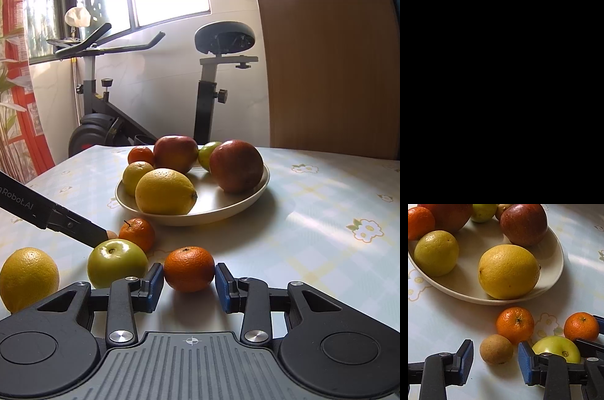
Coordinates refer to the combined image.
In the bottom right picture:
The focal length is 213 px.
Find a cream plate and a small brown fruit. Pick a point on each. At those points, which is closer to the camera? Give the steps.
Cream plate: at (560, 261), depth ≈ 25.3 cm
Small brown fruit: at (496, 349), depth ≈ 17.2 cm
Depths: 17.2 < 25.3
Answer: small brown fruit
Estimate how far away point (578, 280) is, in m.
0.279
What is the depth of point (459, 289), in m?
0.219
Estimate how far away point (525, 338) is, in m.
0.187
